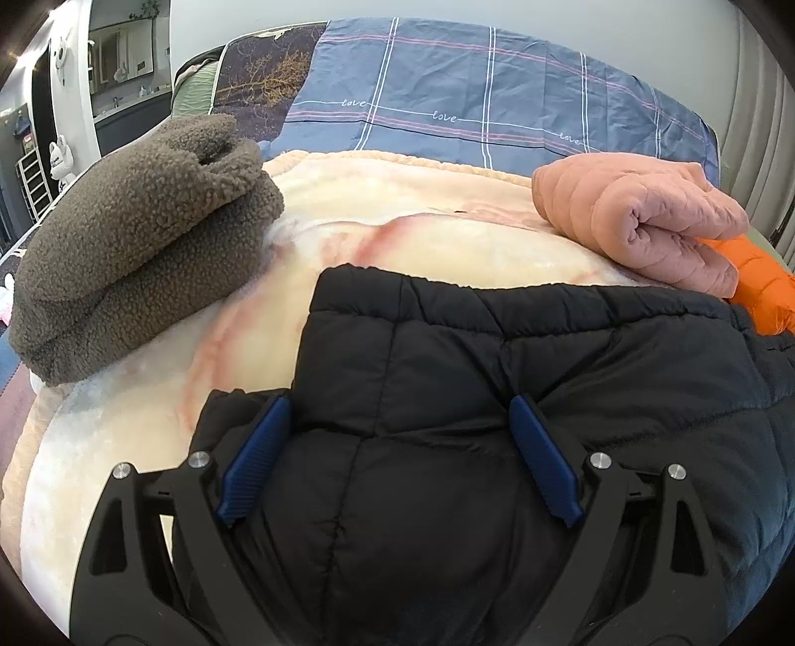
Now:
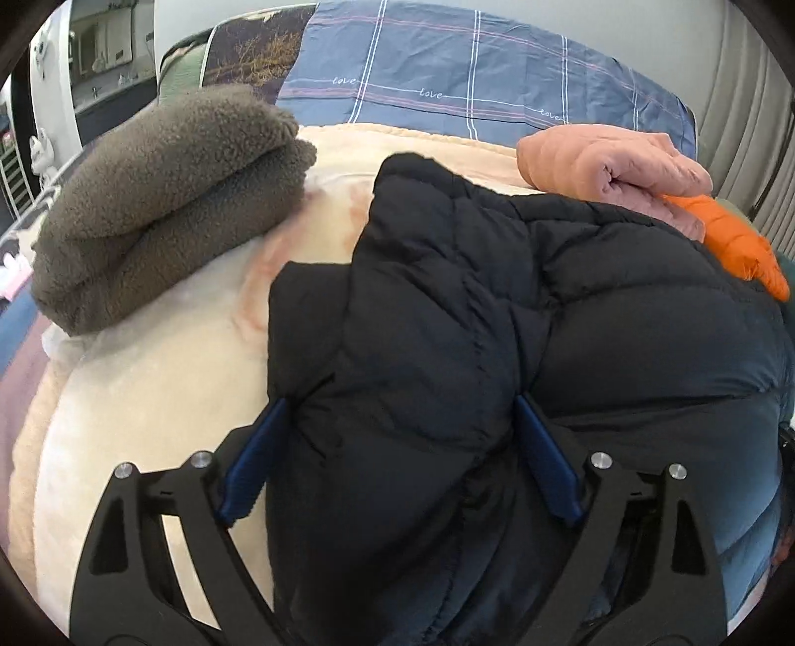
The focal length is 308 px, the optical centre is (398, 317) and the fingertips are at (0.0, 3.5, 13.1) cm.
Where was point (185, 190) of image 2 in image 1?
[127, 260]
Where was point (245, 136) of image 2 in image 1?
[175, 202]
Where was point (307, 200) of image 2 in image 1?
[275, 257]
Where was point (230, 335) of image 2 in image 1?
[171, 428]
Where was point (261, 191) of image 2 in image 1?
[211, 255]
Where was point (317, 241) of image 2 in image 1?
[269, 320]
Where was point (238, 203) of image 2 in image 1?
[188, 269]
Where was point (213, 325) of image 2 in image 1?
[160, 411]
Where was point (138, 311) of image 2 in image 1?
[106, 370]
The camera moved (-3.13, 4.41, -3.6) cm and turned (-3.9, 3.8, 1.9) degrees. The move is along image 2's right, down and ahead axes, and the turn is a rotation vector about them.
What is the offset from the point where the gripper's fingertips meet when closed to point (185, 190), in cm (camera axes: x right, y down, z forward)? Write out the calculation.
In image 1: (127, 260)
Lens distortion: too large to triangulate
Depth ≈ 14.7 cm
Right of the camera ≈ -13.4 cm
Down from the camera ≈ -8.0 cm
Offset = (right, down, depth) − fingertips = (-13.4, -8.0, 14.7) − (0.0, 3.5, 13.1) = (-13.4, -11.5, 1.6) cm
Is that point where the fingertips would close? no
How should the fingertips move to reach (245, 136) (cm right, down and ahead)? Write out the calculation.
In image 1: (175, 202)
Lens distortion: too large to triangulate
Depth ≈ 14.9 cm
Right of the camera ≈ -9.5 cm
Down from the camera ≈ -11.2 cm
Offset = (right, down, depth) − fingertips = (-9.5, -11.2, 14.9) − (0.0, 3.5, 13.1) = (-9.5, -14.7, 1.8) cm
Is that point where the fingertips would close? no
